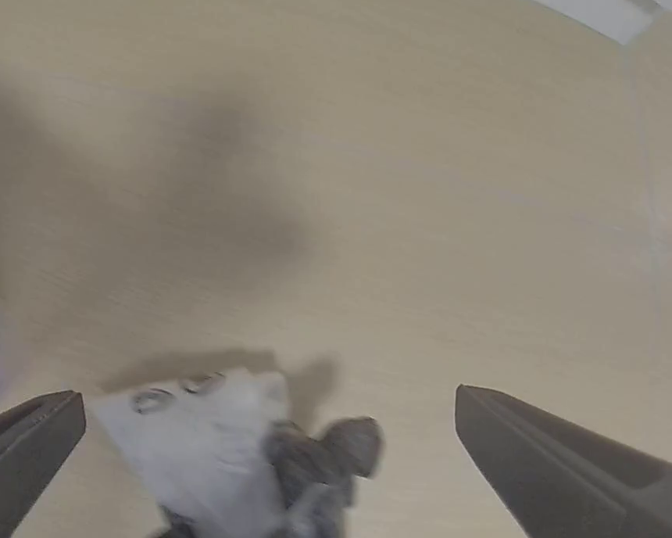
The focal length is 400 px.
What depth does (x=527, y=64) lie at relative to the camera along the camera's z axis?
0.368 meters

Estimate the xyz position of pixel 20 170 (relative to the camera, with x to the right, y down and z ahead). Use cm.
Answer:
(-23.2, -6.6, 23.6)

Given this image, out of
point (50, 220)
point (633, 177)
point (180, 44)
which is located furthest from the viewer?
point (633, 177)

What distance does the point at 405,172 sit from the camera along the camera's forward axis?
0.309 metres

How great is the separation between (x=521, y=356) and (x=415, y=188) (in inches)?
6.00

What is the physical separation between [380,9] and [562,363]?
0.346 meters

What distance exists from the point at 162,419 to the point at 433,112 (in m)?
0.300

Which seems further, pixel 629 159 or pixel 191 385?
pixel 629 159

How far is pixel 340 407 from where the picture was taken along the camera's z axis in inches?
10.53

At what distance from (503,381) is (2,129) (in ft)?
1.418

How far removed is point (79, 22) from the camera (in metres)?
0.264

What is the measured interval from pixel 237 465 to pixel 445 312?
0.181 metres

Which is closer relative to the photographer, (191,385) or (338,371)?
(191,385)

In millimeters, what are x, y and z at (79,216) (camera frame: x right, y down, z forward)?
(-177, -32, 244)

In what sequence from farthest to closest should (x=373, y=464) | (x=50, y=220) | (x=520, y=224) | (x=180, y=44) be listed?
(x=520, y=224) → (x=180, y=44) → (x=50, y=220) → (x=373, y=464)

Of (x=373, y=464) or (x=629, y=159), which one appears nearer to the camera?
(x=373, y=464)

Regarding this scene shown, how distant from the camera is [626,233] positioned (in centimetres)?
36.0

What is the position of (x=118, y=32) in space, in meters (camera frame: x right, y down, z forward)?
(-0.181, -0.198, 0.271)

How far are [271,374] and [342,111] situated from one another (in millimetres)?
202

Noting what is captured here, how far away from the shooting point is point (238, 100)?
0.939 ft

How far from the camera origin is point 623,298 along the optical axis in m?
0.346

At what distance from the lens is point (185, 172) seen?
0.878 feet

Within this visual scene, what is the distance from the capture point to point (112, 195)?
0.827 ft
